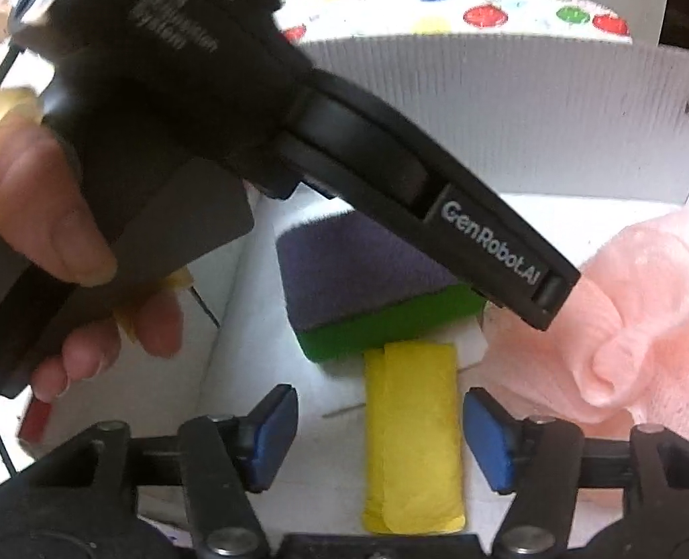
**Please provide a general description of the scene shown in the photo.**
The photo shows the inside of a white box containing a green sponge with a dark scouring side, a yellow cloth and a pink mesh bath puff. A hand on the left holds a black device labelled GenRobot.AI above these items. Two black gripper jaws with blue pads are visible at the bottom of the view.

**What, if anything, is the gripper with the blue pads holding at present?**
The gripper is not holding anything.

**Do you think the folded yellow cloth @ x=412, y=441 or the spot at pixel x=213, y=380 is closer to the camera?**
the folded yellow cloth @ x=412, y=441

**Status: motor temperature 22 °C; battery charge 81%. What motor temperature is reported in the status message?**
The reported motor temperature is 22 °C.

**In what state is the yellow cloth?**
Neatly folded

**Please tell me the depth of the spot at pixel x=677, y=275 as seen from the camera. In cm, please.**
14.1 centimetres

